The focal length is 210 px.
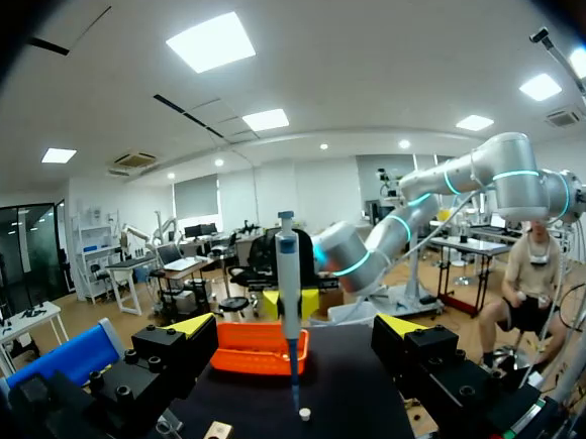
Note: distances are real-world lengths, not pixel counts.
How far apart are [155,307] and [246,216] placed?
3535 mm

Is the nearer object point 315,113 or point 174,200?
point 315,113

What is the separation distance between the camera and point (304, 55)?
61.30 inches

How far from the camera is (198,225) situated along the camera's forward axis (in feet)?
18.538

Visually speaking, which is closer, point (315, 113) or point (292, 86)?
point (292, 86)

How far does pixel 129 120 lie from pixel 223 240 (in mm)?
3762

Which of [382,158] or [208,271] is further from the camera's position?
[382,158]

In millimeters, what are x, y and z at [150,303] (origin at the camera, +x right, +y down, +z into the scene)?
(-2365, 1324, 2758)

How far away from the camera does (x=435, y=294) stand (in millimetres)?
2233

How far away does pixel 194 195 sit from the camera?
571.4 cm

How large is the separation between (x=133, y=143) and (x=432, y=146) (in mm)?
6087

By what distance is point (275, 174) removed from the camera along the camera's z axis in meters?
5.337

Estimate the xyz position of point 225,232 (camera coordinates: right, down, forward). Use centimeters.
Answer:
(-183.0, 34.1, 565.4)

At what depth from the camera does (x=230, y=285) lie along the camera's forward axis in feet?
11.173

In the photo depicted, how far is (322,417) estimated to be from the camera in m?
0.297

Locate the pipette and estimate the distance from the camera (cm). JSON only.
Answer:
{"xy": [288, 273], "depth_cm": 20.1}

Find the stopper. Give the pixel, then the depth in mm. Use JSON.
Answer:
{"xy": [303, 415], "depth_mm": 290}

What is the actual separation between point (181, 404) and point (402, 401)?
0.520m

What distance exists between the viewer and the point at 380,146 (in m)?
4.436

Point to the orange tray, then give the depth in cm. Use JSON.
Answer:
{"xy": [258, 362], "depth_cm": 44.9}
